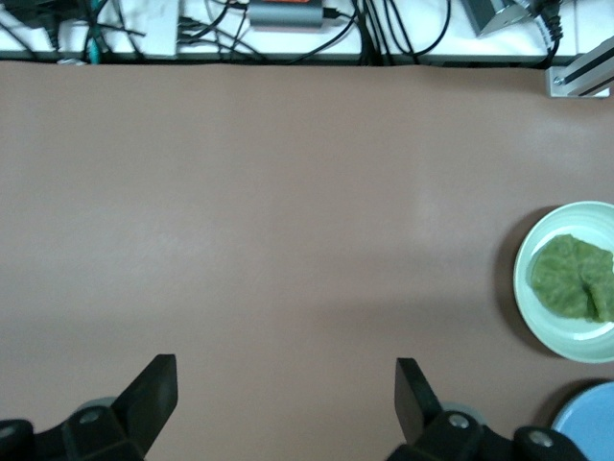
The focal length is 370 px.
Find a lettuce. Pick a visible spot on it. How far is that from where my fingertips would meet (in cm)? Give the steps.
Where the fingertips would meet: at (286, 375), depth ≈ 16.4 cm
Lettuce: at (574, 277), depth ≈ 46.9 cm
Ahead = object depth - fingertip depth = 46.9 - 16.4 = 30.5 cm
Right of the fingertips ≈ 34.7 cm
Down from the fingertips ≈ -0.8 cm
Straight-line distance = √(ahead² + right² + down²) = √(30.5² + 34.7² + (-0.8)²) = 46.2 cm
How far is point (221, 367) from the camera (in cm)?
44.9
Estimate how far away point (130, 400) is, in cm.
11.6
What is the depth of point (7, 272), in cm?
44.1
